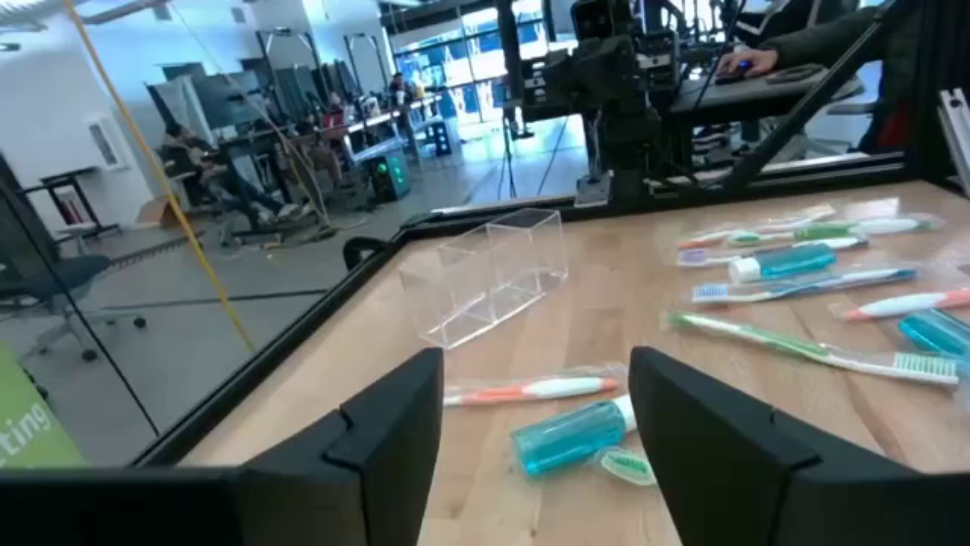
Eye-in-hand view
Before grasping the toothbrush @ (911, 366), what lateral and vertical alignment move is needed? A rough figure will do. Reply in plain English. That's 260 mm to the right and 104 mm down.
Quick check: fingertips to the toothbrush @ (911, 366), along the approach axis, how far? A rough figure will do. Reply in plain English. I'd say 177 mm.
